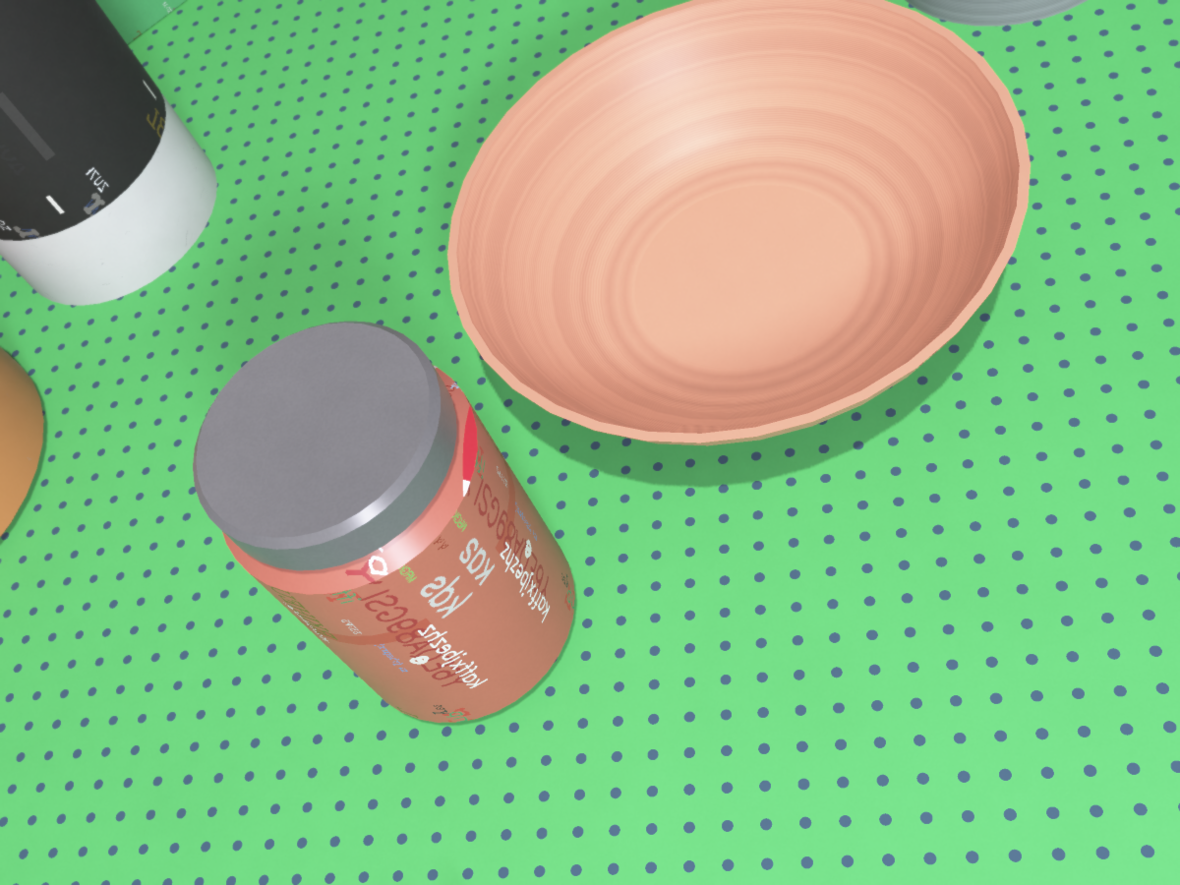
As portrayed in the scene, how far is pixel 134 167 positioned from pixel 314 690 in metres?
0.213

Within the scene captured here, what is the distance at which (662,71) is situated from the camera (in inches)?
18.97

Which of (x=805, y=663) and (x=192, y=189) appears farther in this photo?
(x=192, y=189)

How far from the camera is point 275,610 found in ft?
1.452

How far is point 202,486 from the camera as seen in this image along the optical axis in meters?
0.329

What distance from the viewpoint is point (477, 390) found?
1.533 feet

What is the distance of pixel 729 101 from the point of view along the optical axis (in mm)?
482

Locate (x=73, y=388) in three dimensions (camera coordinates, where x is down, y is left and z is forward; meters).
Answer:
(-0.020, 0.194, 0.520)

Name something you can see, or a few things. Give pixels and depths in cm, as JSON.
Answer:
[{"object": "jar", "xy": [385, 520], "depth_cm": 31.6}]

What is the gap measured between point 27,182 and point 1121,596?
0.383 m

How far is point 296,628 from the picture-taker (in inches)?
17.19

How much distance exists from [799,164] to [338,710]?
0.777 ft

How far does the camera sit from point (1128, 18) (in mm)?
476

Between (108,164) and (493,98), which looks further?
(493,98)

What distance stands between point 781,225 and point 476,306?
0.108m

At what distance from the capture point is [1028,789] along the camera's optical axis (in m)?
0.351

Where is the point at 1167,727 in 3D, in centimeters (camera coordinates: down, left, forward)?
(7.2, -14.6, 35.0)

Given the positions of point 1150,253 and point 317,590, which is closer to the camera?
point 317,590
